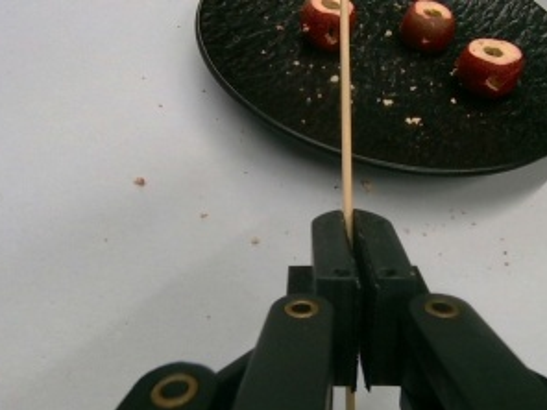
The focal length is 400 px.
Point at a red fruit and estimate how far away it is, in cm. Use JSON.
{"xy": [490, 61], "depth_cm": 19.1}
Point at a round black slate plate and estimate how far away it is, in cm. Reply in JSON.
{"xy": [477, 135], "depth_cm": 18.4}
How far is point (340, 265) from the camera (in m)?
0.08
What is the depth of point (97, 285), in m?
0.14
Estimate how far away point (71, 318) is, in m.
0.13
